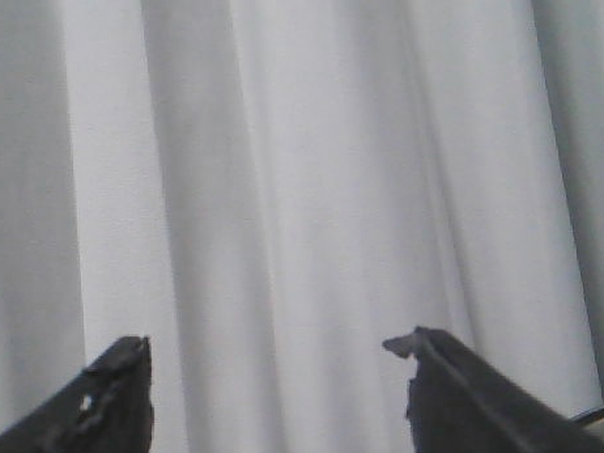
**Compare the depth of the spot at (x=501, y=413) and the spot at (x=390, y=200); which is closer to the camera?**
The spot at (x=501, y=413) is nearer the lens.

**Depth reading at the spot at (x=594, y=258) in centimeters?**
Around 66.5 centimeters.

**Is the spot at (x=18, y=388) in excess of 38 centimeters from the lens?**
yes

**Give me the direct distance from the spot at (x=390, y=200) to the spot at (x=455, y=254). In centimeters, please.**
approx 9.1 centimeters

**Distance of the spot at (x=492, y=94) from the lens in centimeters?**
Its depth is about 61.9 centimeters.

**In three-dimensional space, how far apart are the spot at (x=492, y=94) and the spot at (x=18, y=388) in centimeters?**
~51.9 centimeters

